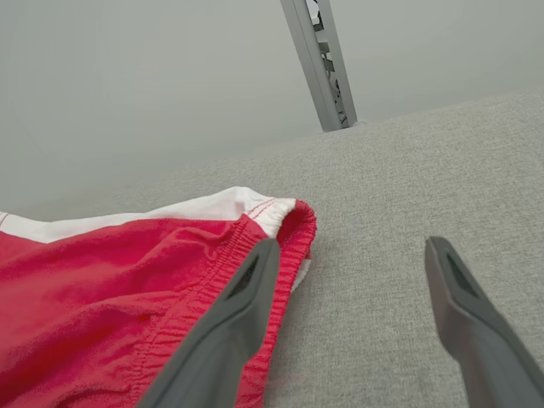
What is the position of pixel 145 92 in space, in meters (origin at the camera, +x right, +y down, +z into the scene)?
(-0.209, -0.189, 0.672)

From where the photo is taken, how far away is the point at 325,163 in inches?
11.56

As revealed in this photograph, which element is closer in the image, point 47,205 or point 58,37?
point 47,205

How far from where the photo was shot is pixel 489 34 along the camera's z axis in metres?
0.503

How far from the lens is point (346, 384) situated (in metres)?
0.136

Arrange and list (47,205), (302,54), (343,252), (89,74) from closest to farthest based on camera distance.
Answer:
1. (343,252)
2. (47,205)
3. (302,54)
4. (89,74)

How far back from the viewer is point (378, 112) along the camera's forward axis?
24.48 inches

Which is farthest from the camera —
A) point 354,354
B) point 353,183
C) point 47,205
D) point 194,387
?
point 47,205

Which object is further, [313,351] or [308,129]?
[308,129]

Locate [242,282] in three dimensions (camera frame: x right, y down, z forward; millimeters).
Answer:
(-7, 19, 92)

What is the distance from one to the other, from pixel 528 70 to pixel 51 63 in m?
0.776

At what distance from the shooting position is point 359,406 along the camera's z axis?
12.8 cm

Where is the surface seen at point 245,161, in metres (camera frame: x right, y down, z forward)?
(-0.024, -0.040, 0.360)

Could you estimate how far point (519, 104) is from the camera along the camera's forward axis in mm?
279

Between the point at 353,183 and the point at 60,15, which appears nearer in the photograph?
the point at 353,183

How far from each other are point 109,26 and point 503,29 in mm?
602

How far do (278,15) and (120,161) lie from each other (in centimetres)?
41.1

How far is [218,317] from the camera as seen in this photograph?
80 millimetres

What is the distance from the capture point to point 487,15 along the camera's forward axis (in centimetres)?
49.0

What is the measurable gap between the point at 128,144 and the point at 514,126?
2.168 ft

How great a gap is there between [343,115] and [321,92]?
0.061 m

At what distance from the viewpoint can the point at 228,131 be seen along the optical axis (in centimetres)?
68.5

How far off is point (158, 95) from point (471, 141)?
1.823 ft
